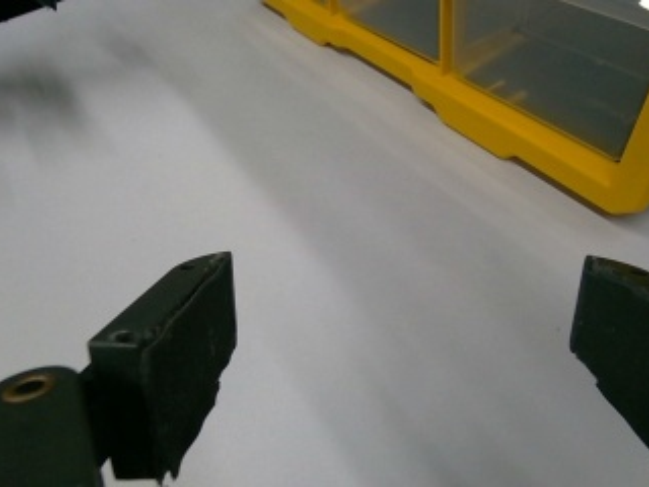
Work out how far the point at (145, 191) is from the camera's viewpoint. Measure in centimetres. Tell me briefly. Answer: The z-distance from the camera to the point at (145, 191) is 29.0 centimetres.
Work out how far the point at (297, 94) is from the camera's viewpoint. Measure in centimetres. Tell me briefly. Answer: The z-distance from the camera to the point at (297, 94) is 32.3 centimetres.
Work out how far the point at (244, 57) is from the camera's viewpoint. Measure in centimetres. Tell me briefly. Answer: The z-distance from the camera to the point at (244, 57) is 37.2 centimetres.
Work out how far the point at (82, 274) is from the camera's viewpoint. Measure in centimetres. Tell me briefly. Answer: The z-distance from the camera to the point at (82, 274) is 25.6 centimetres.
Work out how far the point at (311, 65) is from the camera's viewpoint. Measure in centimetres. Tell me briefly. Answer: The z-distance from the camera to the point at (311, 65) is 34.4 centimetres.
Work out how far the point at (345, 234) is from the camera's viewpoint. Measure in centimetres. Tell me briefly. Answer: The z-distance from the camera to the point at (345, 234) is 23.3 centimetres.
